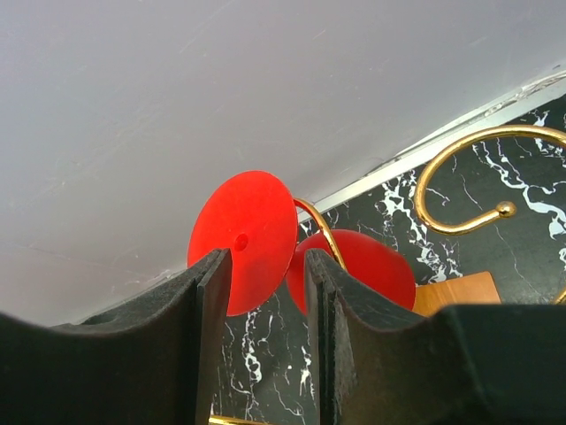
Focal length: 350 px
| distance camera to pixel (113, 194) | 0.436 m |
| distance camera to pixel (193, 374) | 0.099 m |
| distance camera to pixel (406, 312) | 0.078 m |
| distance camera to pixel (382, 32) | 0.328 m |
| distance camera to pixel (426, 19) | 0.328 m |
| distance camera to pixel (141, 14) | 0.262 m |
